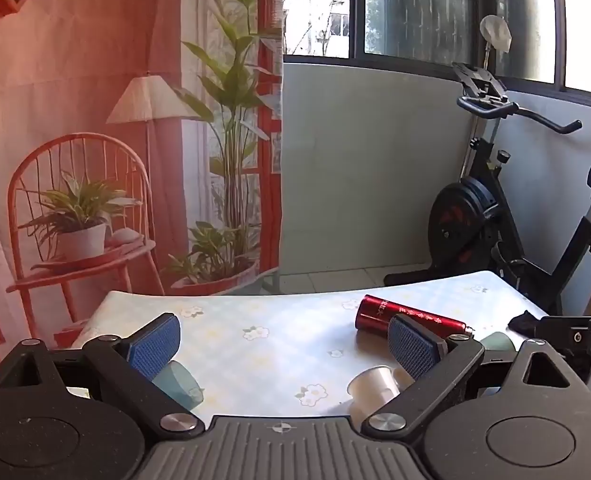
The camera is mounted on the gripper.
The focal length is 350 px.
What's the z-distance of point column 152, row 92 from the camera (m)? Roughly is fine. 0.80 meters
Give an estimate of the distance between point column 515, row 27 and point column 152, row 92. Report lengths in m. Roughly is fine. 1.66 meters
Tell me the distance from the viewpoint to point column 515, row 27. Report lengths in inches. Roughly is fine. 49 inches
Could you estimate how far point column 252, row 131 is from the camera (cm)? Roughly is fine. 108 centimeters
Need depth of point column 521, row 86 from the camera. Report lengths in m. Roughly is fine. 1.26 meters
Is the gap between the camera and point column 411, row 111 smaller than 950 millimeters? nope
